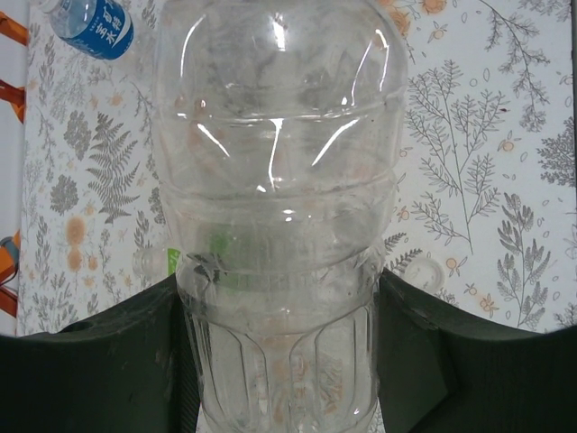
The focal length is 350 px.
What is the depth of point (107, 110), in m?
0.483
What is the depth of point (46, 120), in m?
0.537
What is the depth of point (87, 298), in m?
0.484
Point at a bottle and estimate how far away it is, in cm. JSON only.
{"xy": [99, 27], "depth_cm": 34.1}
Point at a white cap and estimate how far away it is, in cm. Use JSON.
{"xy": [424, 272], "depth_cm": 31.1}
